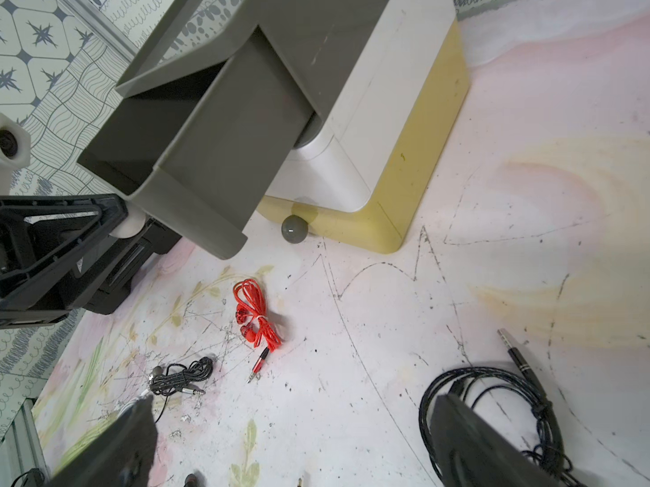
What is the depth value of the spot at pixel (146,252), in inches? Maybe 19.2 inches.
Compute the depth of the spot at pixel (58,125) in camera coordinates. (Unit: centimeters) It's about 56.9 centimeters away.
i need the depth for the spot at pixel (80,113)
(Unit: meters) Its depth is about 0.599 meters.
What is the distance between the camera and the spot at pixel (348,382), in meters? 0.258 meters.
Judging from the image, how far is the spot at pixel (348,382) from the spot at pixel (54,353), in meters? About 0.714 meters.
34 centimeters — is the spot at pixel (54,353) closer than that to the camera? no
